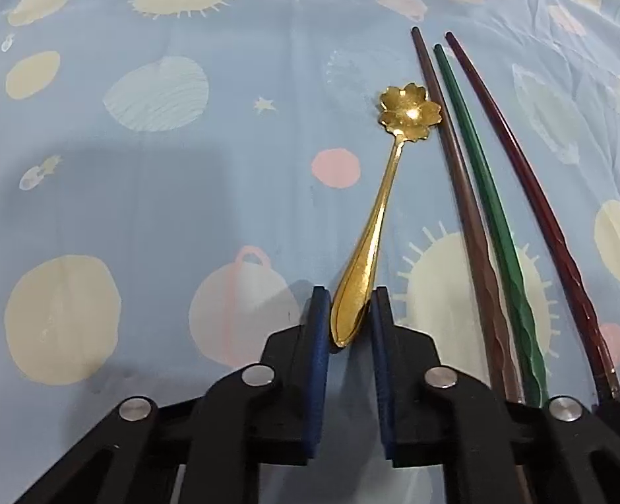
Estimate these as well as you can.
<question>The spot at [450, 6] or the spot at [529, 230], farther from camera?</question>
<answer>spot at [450, 6]</answer>
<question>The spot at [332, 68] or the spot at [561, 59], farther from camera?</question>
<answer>spot at [561, 59]</answer>
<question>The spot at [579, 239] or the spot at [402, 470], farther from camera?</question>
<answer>spot at [579, 239]</answer>
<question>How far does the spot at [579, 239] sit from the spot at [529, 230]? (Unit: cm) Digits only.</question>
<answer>2.8</answer>
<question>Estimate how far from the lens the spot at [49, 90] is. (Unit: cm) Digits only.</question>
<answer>15.9</answer>
